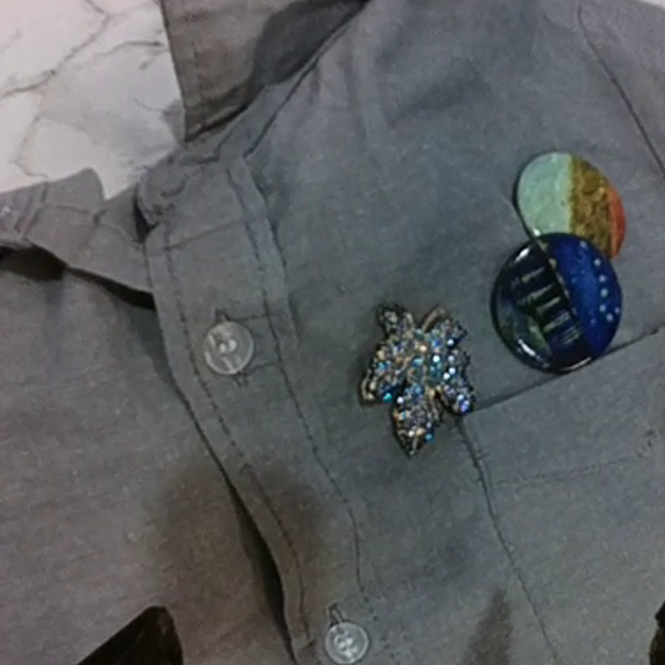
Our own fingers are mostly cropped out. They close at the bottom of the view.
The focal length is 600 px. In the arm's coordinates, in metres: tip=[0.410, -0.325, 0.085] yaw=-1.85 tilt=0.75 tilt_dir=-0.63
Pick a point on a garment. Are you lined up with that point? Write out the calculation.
Garment: pixel (69, 468)
Where the gripper would land if it went straight down: (342, 593)
Gap right in the picture ≈ -0.067 m
Gap up in the picture ≈ 0.029 m
Picture right, in the arm's axes = (cos(yaw), sin(yaw)) = (cos(-1.85), sin(-1.85)) = (-0.276, -0.961)
Picture up, in the arm's axes = (-sin(yaw), cos(yaw)) = (0.961, -0.276)
Move = gap right * picture right + gap up * picture up = -0.067 * (-0.276, -0.961) + 0.029 * (0.961, -0.276) = (0.046, 0.056) m
Goal = tip + move = (0.410, -0.325) + (0.046, 0.056) = (0.456, -0.269) m
Distance to move = sqrt(0.046^2 + 0.056^2) = 0.072 m
Lined up (within 0.02 m)? 0.072 >= 0.02, so no
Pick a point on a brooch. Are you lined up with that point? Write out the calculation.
Brooch: pixel (417, 367)
Where the gripper would land if it went straight down: (342, 593)
Gap right in the picture ≈ 0.018 m
Gap up in the picture ≈ 0.061 m
Picture right, in the arm's axes = (cos(yaw), sin(yaw)) = (cos(-1.85), sin(-1.85)) = (-0.276, -0.961)
Picture up, in the arm's axes = (-sin(yaw), cos(yaw)) = (0.961, -0.276)
Move = gap right * picture right + gap up * picture up = 0.018 * (-0.276, -0.961) + 0.061 * (0.961, -0.276) = (0.054, -0.034) m
Goal = tip + move = (0.410, -0.325) + (0.054, -0.034) = (0.464, -0.359) m
Distance to move = sqrt(0.054^2 + (-0.034)^2) = 0.064 m
Lined up (within 0.02 m)? 0.064 >= 0.02, so no
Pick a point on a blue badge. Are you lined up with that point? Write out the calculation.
Blue badge: pixel (558, 297)
Where the gripper would land if it went straight down: (342, 593)
Gap right in the picture ≈ 0.064 m
Gap up in the picture ≈ 0.087 m
Picture right, in the arm's axes = (cos(yaw), sin(yaw)) = (cos(-1.85), sin(-1.85)) = (-0.276, -0.961)
Picture up, in the arm's axes = (-sin(yaw), cos(yaw)) = (0.961, -0.276)
Move = gap right * picture right + gap up * picture up = 0.064 * (-0.276, -0.961) + 0.087 * (0.961, -0.276) = (0.066, -0.086) m
Goal = tip + move = (0.410, -0.325) + (0.066, -0.086) = (0.476, -0.411) m
Distance to move = sqrt(0.066^2 + (-0.086)^2) = 0.108 m
Lined up (within 0.02 m)? 0.108 >= 0.02, so no
